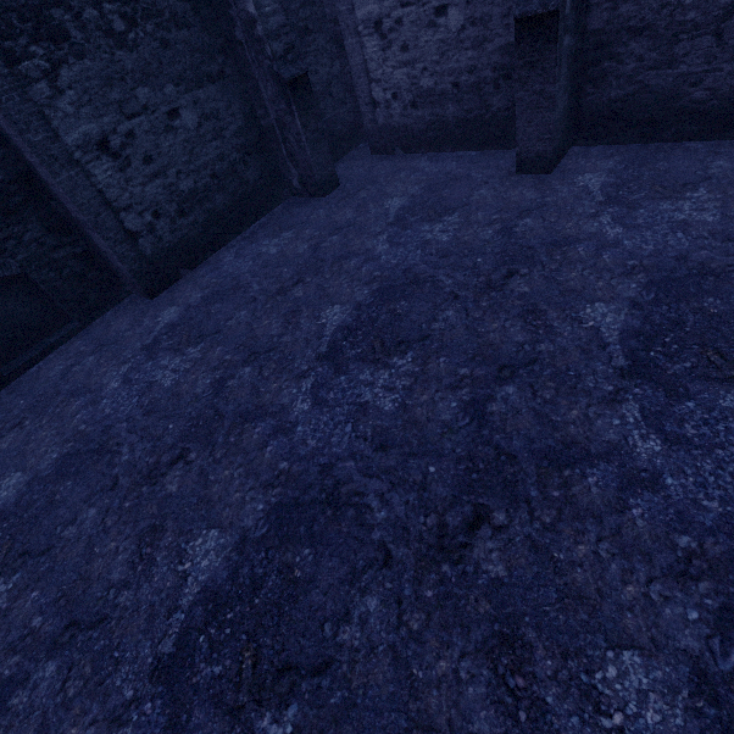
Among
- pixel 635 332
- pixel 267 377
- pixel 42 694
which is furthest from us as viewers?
pixel 267 377

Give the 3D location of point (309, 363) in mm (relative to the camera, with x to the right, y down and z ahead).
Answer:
(-745, -43, 5011)

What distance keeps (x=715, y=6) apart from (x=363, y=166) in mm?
6360

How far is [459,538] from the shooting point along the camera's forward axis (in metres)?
3.12

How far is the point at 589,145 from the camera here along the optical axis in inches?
278

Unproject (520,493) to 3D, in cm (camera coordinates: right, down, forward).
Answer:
(126, 103, 323)

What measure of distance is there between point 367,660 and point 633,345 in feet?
12.1

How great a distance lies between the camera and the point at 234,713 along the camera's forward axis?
8.96ft

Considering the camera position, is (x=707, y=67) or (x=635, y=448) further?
(x=707, y=67)

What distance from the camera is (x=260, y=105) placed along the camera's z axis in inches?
310

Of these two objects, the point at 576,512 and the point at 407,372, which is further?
the point at 407,372

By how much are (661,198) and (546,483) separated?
15.7 ft

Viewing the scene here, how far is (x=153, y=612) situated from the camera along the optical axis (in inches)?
132

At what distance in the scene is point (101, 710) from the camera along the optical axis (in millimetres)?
2959

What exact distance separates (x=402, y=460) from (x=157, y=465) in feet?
9.44

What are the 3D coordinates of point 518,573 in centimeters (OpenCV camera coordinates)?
(110, 149, 285)

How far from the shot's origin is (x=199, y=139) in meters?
7.32

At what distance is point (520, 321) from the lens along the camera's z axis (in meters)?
4.55

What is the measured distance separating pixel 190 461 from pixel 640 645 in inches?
166

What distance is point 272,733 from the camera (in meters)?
2.61

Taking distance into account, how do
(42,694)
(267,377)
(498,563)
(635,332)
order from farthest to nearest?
(267,377) → (635,332) → (42,694) → (498,563)

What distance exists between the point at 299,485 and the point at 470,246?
4.23 m

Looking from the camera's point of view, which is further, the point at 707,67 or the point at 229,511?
the point at 707,67
